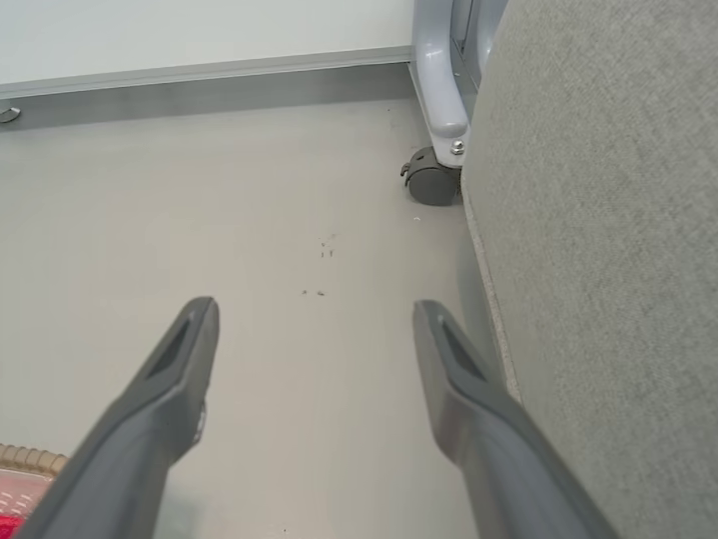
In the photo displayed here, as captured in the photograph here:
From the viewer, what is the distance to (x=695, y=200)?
0.151 m

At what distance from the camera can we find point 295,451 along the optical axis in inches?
14.58

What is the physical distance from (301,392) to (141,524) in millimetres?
343

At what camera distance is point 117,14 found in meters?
0.519

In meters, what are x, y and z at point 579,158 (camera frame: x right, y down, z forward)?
(0.087, -0.044, 0.206)

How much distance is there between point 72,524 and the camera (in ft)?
0.185

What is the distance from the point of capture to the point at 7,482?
258 mm

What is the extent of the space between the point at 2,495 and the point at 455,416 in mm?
309

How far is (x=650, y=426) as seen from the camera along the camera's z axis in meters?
0.160

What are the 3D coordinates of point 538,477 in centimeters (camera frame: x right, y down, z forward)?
(2.5, 2.9, 7.1)

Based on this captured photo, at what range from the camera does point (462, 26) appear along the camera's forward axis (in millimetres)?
560

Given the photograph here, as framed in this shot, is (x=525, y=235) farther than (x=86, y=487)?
Yes

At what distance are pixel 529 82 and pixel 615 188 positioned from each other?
10.0 centimetres

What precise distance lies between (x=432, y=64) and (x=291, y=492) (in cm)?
45.9

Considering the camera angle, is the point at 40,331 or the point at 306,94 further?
the point at 306,94

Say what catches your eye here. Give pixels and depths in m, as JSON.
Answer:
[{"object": "cut-off seat", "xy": [707, 263], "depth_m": 0.144}]

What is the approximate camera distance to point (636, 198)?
0.564 feet

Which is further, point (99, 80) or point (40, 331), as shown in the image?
point (99, 80)
